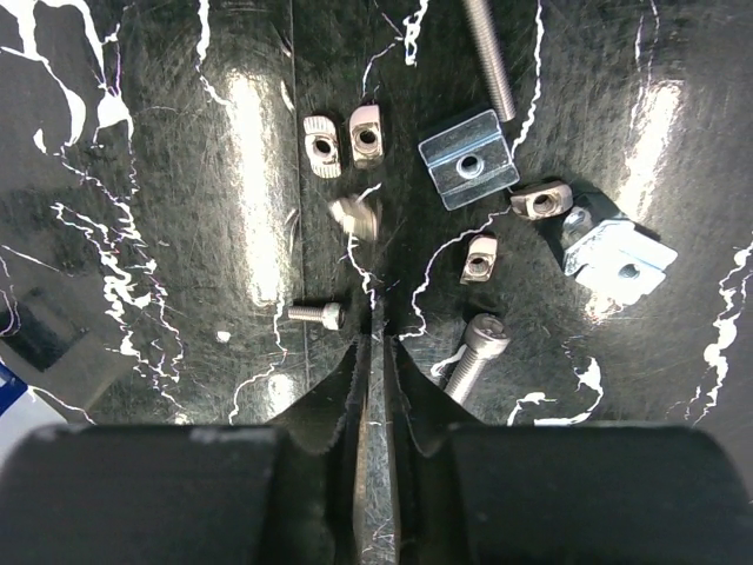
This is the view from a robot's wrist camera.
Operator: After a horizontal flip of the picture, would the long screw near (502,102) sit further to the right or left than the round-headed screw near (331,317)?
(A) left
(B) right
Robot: (A)
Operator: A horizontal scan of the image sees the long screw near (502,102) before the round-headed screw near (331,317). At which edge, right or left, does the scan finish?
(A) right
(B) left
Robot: (B)
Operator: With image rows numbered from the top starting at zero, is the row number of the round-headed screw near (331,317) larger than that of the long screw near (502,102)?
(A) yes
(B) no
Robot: (A)
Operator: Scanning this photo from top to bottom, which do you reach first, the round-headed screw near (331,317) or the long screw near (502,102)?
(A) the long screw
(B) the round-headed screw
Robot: (A)
